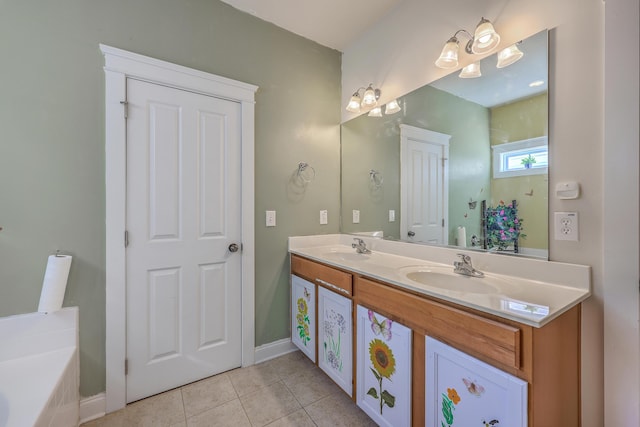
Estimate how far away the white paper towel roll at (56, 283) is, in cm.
132.3
